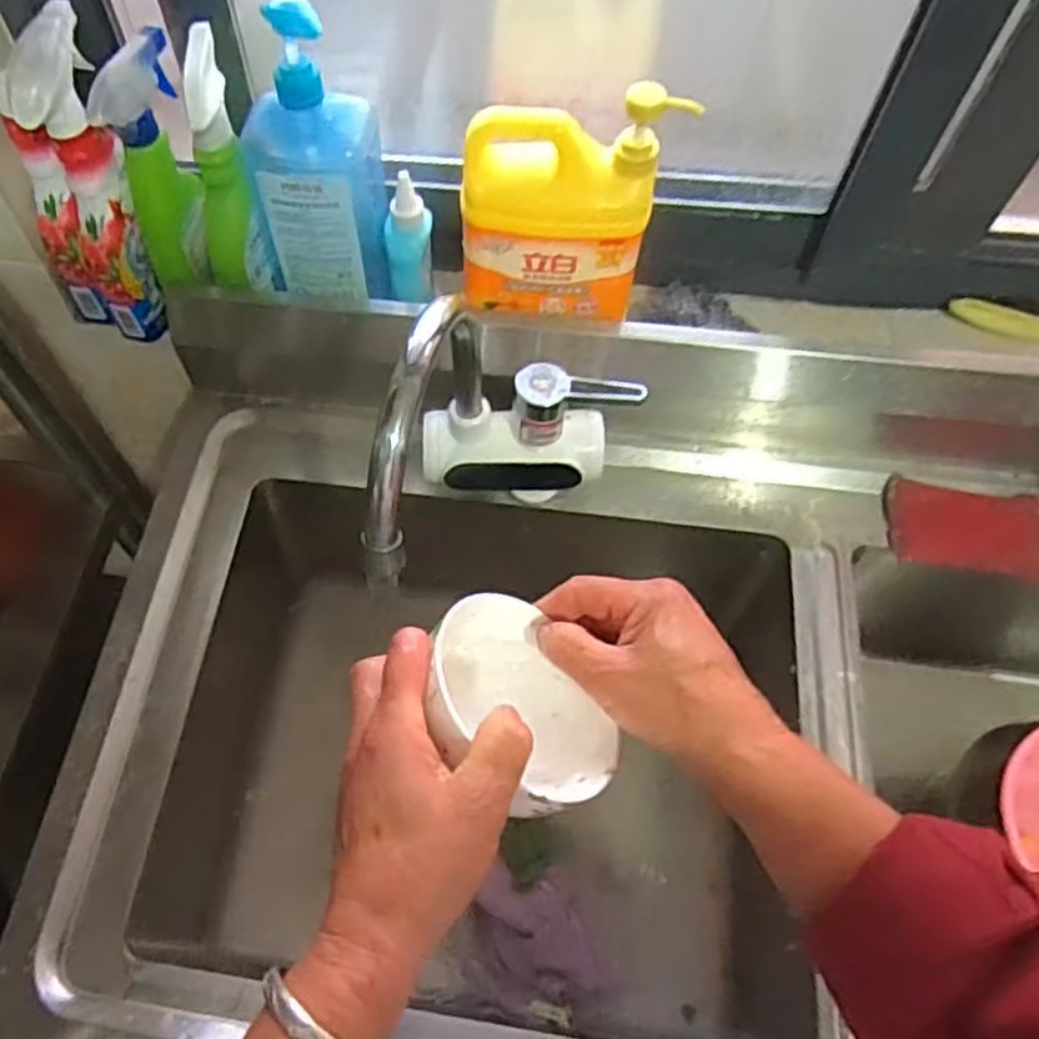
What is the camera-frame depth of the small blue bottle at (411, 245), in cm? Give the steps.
Edge pixels: (406, 170), (409, 302)
Physical size parallel to the image plane ~ 11.9 cm
Size in pixels = sqrt((409 - 406)**2 + (302 - 170)**2) = 132 px
Focal length ~ 830 px
Depth = focal length * physical size / size in pixels = 830 * 11.9 / 132 = 74.8 cm
